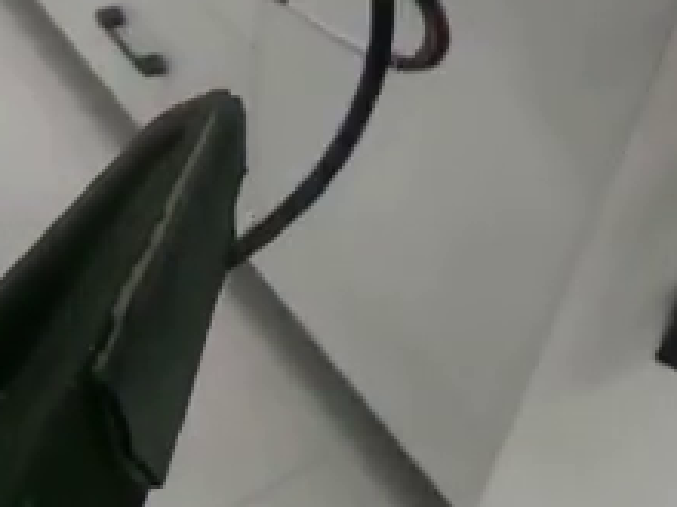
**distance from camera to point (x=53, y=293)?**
Relative to the camera, point (x=53, y=293) sits at a depth of 9.4 cm.

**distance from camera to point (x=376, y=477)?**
Relative to the camera, point (x=376, y=477) sits at a depth of 92.8 cm.

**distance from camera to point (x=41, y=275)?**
Relative to the camera, point (x=41, y=275) sits at a depth of 9.5 cm.

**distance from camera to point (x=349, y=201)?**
Relative to the camera, point (x=349, y=201) sits at a depth of 70.9 cm.

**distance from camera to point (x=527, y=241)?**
Relative to the camera, point (x=527, y=241) sits at a depth of 56.5 cm.

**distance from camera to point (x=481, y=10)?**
Relative to the camera, point (x=481, y=10) sits at a depth of 53.8 cm.

